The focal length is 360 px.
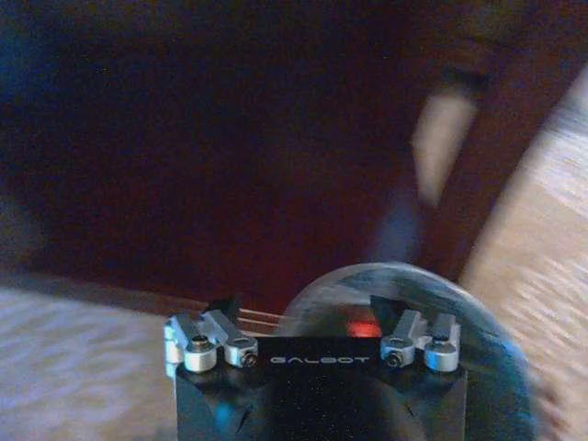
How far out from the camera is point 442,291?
366 millimetres
